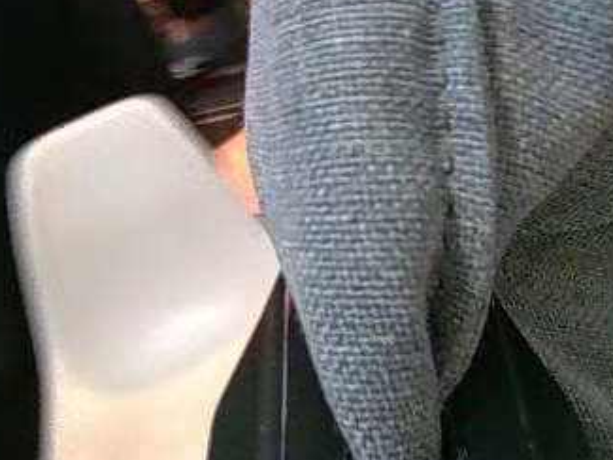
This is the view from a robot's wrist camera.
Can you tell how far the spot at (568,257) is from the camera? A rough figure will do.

about 4 in

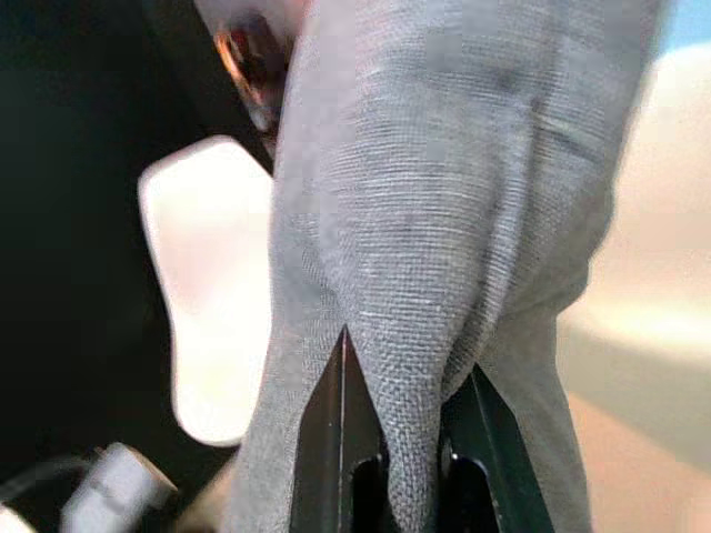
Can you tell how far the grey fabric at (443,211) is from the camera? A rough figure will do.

about 3 in

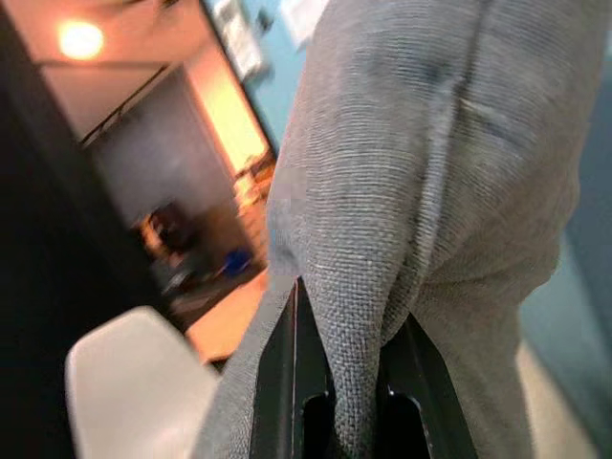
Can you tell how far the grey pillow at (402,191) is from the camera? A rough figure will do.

about 3 in

